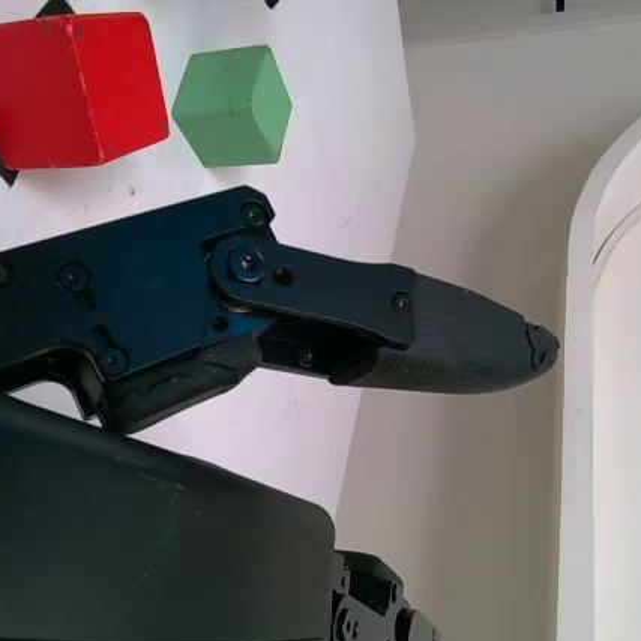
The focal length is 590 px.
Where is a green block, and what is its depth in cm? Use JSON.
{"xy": [231, 108], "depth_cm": 31.7}
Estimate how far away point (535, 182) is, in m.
0.821
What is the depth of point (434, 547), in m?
0.634
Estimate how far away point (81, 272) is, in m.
0.083
